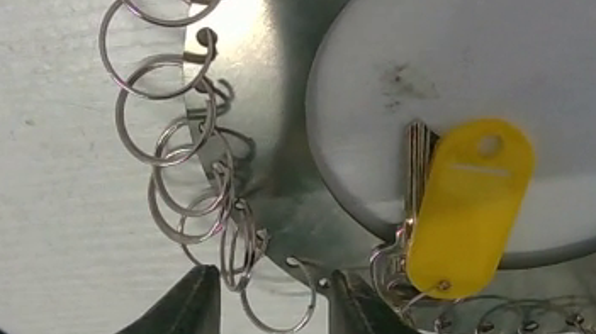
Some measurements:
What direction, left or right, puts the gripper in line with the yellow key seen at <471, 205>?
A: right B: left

A

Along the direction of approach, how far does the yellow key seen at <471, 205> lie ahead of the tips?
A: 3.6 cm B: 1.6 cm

B

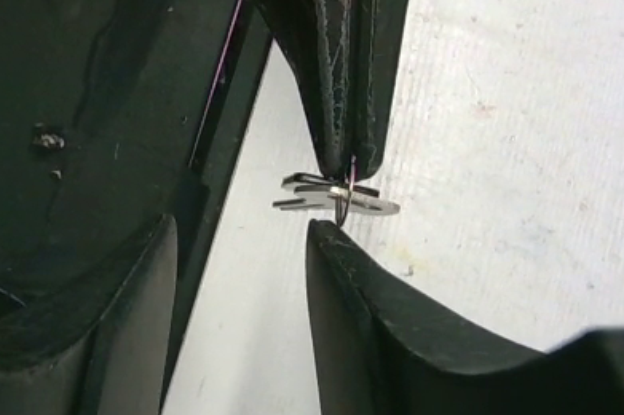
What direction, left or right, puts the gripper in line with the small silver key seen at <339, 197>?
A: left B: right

B

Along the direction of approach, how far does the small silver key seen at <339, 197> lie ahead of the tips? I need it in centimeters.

0.6 cm

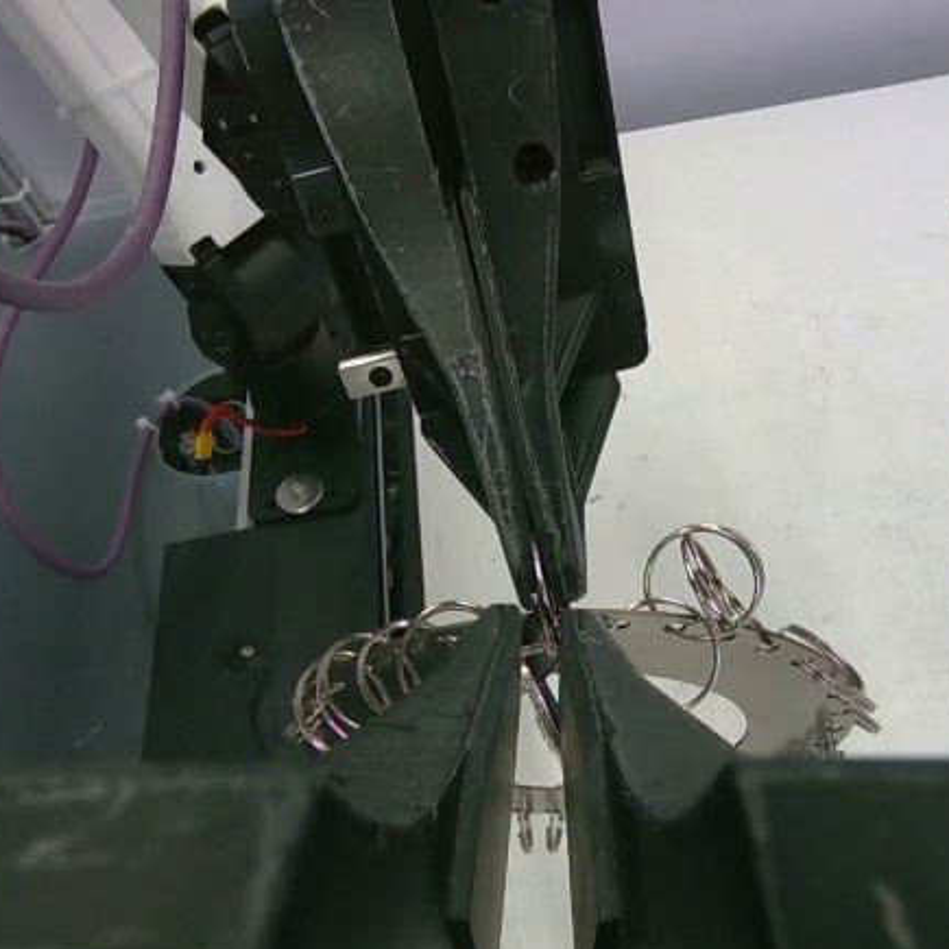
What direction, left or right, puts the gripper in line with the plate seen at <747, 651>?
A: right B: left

A

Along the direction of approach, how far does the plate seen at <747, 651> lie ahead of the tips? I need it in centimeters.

1.1 cm

